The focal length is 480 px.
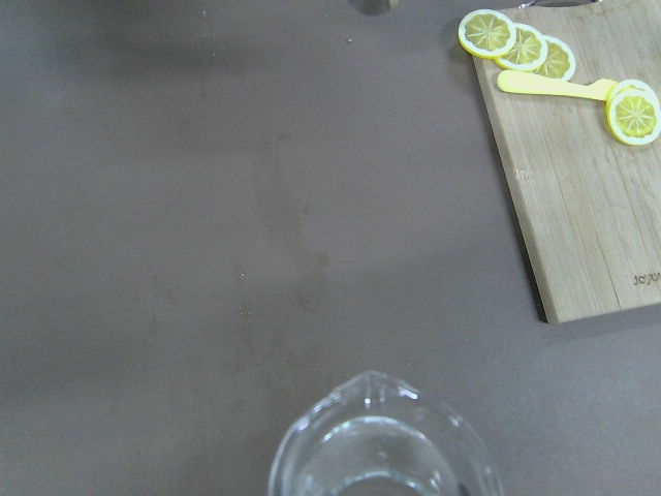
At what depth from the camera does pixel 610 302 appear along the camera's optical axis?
43.8 cm

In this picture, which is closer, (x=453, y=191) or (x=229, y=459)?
(x=229, y=459)

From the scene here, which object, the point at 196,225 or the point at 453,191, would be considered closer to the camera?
the point at 196,225

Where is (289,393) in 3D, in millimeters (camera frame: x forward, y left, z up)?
(410, 36, -126)

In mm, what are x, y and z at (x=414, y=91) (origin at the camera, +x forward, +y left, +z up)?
(493, -86, 160)

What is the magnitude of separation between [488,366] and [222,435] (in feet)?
0.786

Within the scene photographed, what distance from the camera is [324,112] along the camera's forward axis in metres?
0.478

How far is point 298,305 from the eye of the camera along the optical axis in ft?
1.409

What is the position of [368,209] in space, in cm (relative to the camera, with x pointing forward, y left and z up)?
(45.7, -3.5, 3.6)

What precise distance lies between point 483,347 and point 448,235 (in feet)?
0.357

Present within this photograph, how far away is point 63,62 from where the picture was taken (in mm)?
465

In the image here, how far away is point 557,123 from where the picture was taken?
0.478 m

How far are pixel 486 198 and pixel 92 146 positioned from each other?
0.381m

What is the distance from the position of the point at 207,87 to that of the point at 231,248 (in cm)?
16.7

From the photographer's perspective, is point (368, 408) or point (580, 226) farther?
point (580, 226)

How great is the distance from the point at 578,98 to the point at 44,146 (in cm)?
52.4

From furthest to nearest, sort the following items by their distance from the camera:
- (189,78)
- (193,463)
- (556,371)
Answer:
(189,78)
(556,371)
(193,463)

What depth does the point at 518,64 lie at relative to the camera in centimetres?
48.1

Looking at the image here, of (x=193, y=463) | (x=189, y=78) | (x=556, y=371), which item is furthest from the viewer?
(x=189, y=78)

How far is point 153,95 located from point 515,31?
372mm

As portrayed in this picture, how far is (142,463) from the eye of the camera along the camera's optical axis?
0.386 meters

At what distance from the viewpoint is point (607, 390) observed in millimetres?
436

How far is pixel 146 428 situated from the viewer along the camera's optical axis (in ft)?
1.289
